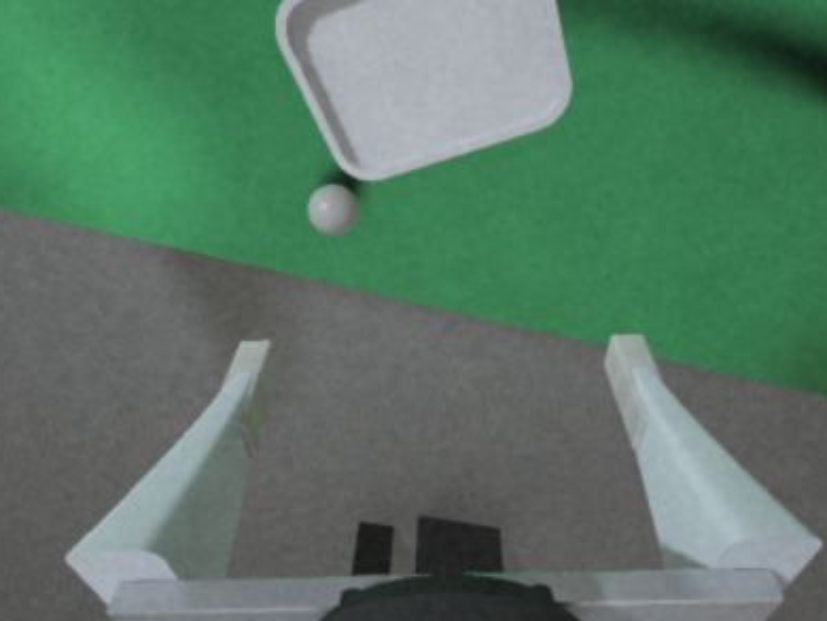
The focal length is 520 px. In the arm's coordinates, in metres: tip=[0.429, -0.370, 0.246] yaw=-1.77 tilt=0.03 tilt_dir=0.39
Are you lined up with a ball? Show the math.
Ball: pixel (333, 208)
Where the gripper would land: (445, 78)
Offset right in the picture: about -0.091 m
Offset up in the picture: about -0.093 m
Picture right, in the arm's axes = (cos(yaw), sin(yaw)) = (cos(-1.77), sin(-1.77)) = (-0.198, -0.980)
Picture up, in the arm's axes = (-sin(yaw), cos(yaw)) = (0.980, -0.198)
Move = offset right * picture right + offset up * picture up = -0.091 * (-0.198, -0.980) + (-0.093) * (0.980, -0.198) = (-0.073, 0.108) m
Goal = tip + move = (0.429, -0.370) + (-0.073, 0.108) = (0.356, -0.262) m
Length of the move = sqrt((-0.073)^2 + 0.108^2) = 0.130 m
Lined up (within 0.02 m)? 0.130 >= 0.02, so no
